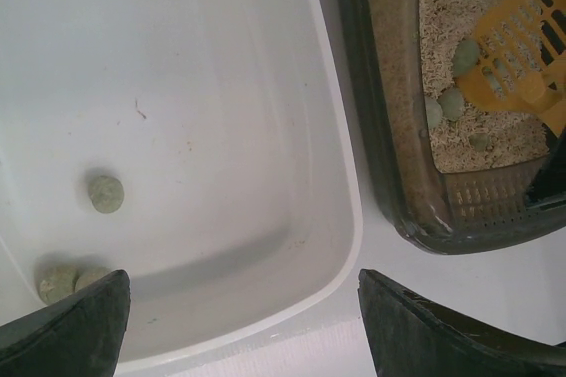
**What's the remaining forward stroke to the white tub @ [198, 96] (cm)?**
about 22.9 cm

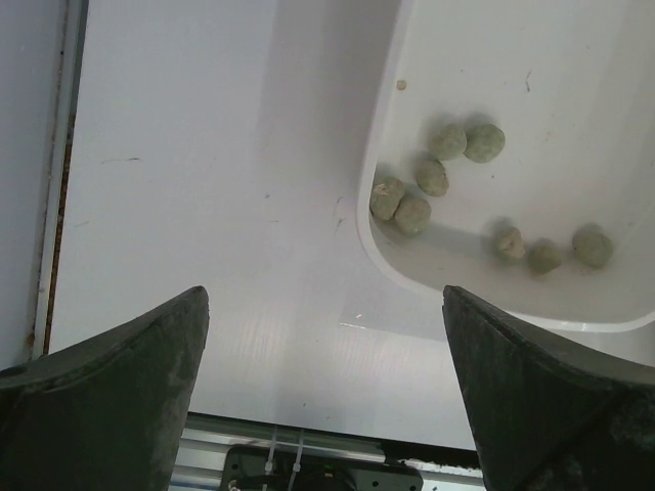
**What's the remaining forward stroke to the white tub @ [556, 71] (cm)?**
about 25.0 cm

